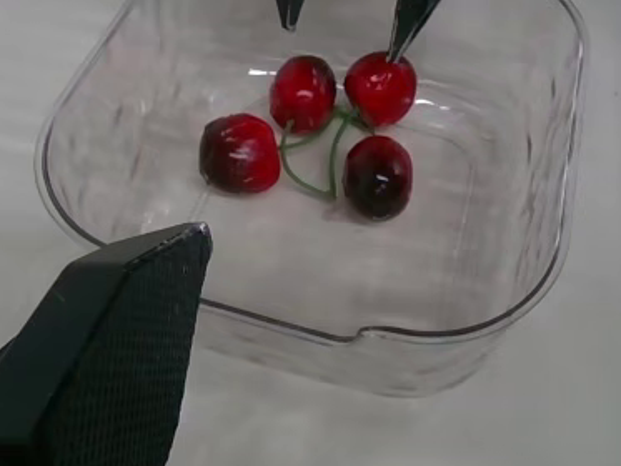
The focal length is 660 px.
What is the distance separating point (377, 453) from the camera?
21.6 centimetres

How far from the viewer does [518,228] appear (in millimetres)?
258

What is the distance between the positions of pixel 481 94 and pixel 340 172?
3.16 inches

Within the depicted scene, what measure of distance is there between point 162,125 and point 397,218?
9.9 centimetres

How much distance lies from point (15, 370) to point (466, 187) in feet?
0.74

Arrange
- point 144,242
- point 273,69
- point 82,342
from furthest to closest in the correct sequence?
point 273,69
point 144,242
point 82,342

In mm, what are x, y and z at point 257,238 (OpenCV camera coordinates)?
(-20, 2, 255)

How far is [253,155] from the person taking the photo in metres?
0.25

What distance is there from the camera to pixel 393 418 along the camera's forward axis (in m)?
0.22

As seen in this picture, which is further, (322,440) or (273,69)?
(273,69)

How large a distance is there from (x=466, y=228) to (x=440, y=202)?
0.052ft

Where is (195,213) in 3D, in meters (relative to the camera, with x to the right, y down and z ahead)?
(-0.044, -0.008, 0.260)

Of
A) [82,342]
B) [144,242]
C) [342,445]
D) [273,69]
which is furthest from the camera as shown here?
[273,69]

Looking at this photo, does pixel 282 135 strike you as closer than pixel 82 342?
No

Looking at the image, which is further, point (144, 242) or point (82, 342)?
point (144, 242)

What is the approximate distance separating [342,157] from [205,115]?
60 millimetres

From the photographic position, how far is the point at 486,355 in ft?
0.76

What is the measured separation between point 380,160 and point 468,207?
48mm

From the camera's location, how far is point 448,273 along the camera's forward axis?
24.8 centimetres

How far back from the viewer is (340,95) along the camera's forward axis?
28.6 cm

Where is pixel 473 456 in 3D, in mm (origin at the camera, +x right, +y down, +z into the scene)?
(54, 73, 214)

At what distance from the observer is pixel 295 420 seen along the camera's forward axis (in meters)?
0.22

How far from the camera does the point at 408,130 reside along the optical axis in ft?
0.93
